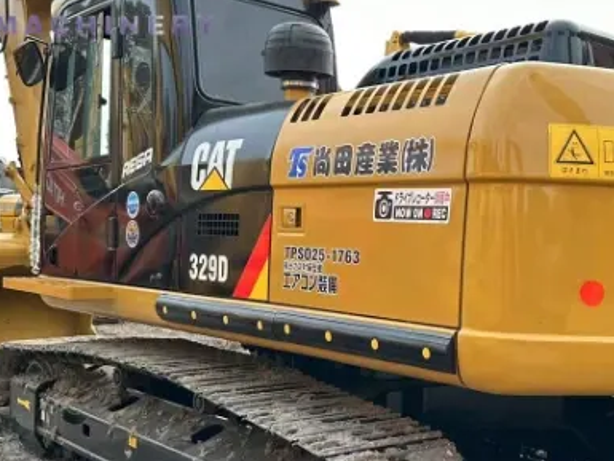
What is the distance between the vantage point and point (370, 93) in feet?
11.1

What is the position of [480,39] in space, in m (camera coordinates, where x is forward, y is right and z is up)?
(3.55, 0.62, 0.69)

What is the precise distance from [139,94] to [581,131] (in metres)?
2.33

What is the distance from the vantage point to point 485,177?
2805 millimetres

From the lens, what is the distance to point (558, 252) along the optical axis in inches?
108

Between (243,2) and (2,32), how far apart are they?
2964 mm

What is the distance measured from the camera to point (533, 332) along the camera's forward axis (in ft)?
9.05

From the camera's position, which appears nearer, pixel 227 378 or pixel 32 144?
pixel 227 378

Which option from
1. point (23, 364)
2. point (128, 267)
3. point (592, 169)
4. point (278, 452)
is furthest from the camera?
point (23, 364)

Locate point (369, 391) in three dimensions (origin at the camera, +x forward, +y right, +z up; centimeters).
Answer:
(412, 26, -67)

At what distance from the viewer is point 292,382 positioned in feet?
13.3

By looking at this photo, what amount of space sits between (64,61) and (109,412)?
1.78 metres

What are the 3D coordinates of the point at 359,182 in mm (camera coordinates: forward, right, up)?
(3275, 175, 157)

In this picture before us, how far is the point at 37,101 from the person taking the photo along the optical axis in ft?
23.3

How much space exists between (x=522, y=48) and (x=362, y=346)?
1.16 m

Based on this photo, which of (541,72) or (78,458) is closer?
(541,72)

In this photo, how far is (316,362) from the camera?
4.36 meters

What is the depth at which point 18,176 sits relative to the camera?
6.35m

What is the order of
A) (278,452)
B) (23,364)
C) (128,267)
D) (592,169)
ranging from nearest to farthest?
(592,169), (278,452), (128,267), (23,364)

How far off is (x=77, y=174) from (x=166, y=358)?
3.68ft

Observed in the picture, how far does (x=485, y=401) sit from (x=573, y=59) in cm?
165

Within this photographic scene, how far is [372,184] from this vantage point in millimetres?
3228
